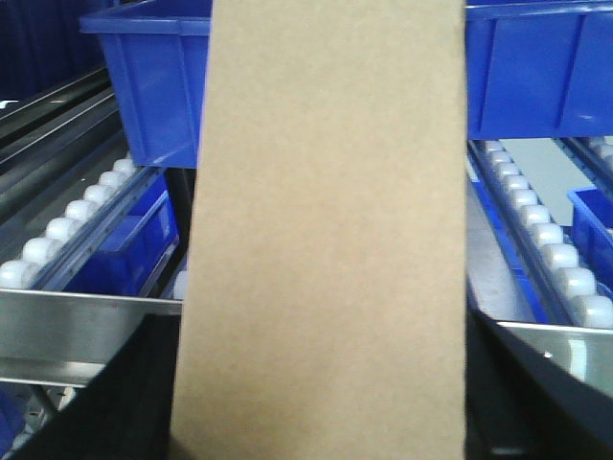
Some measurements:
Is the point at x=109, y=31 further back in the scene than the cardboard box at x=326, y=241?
Yes.
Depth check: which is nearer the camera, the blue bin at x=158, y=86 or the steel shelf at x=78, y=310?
steel shelf
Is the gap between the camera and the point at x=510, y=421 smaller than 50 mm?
No.
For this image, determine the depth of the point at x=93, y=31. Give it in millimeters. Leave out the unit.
498
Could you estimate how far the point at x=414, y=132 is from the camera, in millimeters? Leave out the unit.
85
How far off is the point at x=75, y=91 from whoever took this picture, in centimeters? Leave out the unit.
83.2
